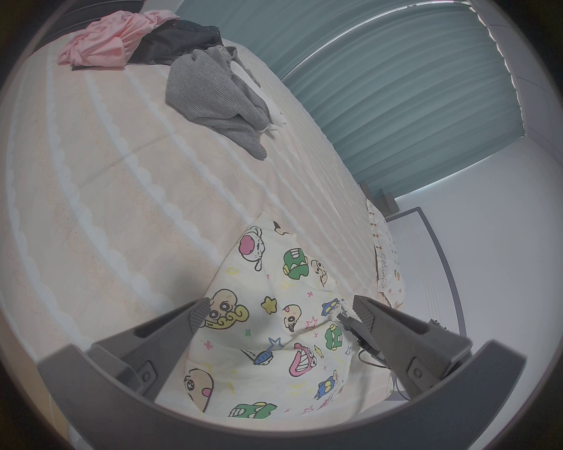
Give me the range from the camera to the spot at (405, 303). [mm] 749 mm.
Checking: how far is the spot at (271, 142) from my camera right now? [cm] 36.0 cm.
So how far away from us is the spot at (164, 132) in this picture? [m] 0.161 m.
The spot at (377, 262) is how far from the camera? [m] 0.737 m.
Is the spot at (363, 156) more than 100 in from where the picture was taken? No.
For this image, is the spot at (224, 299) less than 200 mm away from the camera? Yes.
